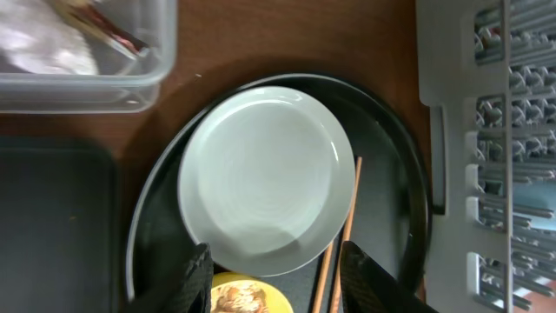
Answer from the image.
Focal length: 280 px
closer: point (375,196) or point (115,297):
point (115,297)
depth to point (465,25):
32.8 cm
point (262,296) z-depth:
27.7 cm
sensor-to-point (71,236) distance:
22.9 cm
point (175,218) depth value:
26.1 cm
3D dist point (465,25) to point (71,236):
45.8 cm
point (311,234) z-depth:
32.0 cm
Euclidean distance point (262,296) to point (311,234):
8.4 cm
